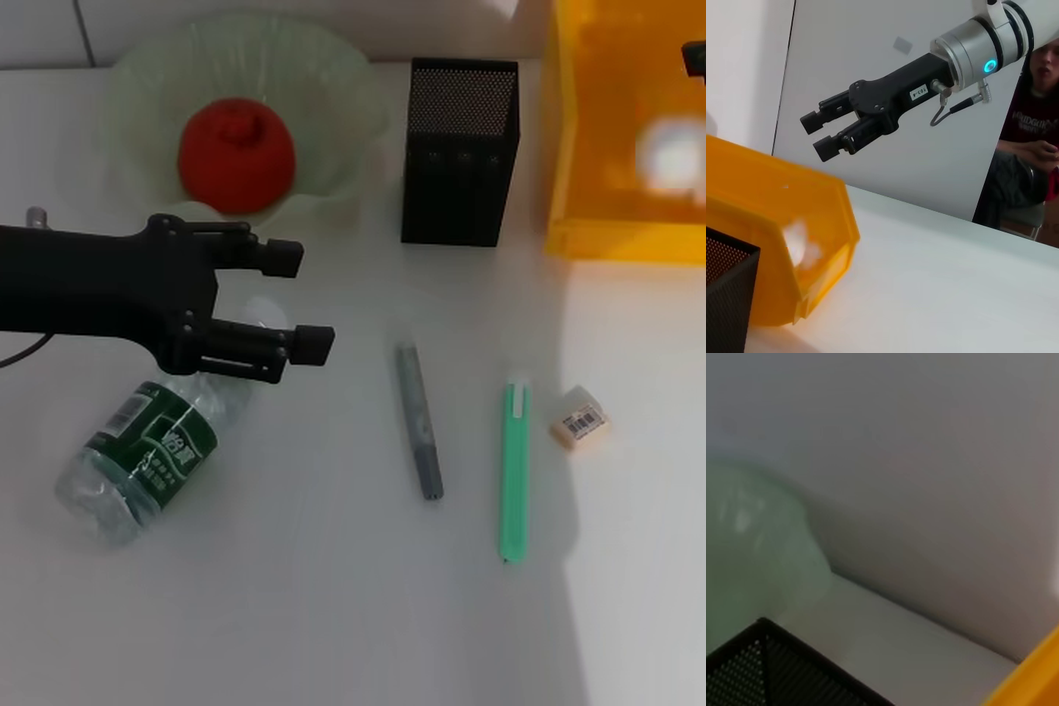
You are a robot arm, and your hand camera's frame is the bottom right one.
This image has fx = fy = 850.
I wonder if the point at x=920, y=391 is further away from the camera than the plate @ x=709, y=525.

No

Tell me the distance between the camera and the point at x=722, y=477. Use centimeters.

Approx. 51.0 centimetres

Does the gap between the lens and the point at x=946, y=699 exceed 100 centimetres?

No

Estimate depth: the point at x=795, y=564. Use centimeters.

Approx. 47.7 centimetres

